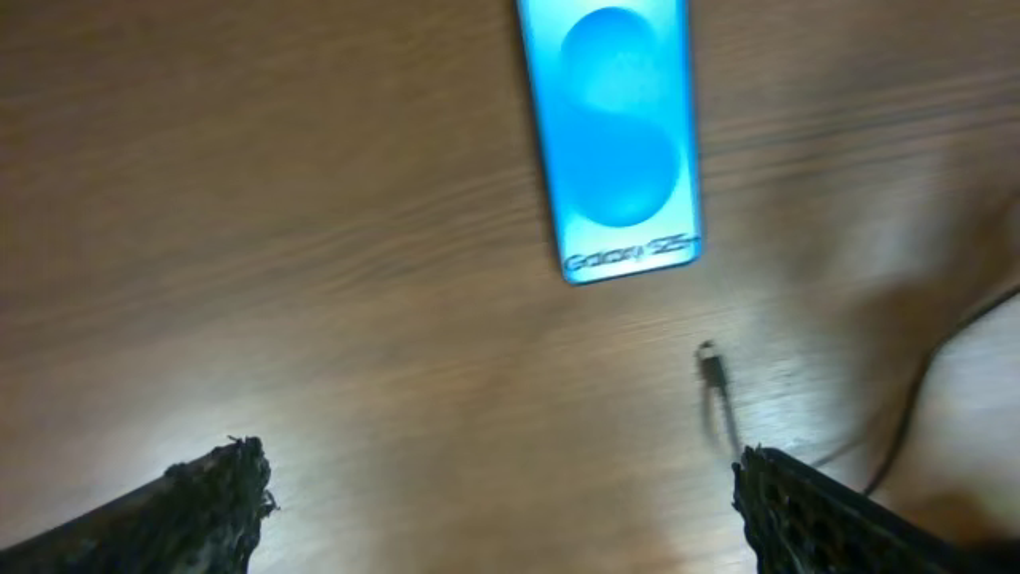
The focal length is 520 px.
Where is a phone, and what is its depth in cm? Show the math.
Pixel: (608, 48)
Endpoints: (541, 142), (695, 130)
Apparent size = sqrt((695 - 541)^2 + (142 - 130)^2) = 154 px
Real size: about 7.6 cm
Depth = focal length * real size / apparent size = 520 * 7.6 / 154 = 25.7 cm
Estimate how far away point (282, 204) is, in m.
0.264
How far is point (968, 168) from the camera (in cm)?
27.6
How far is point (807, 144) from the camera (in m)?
0.267
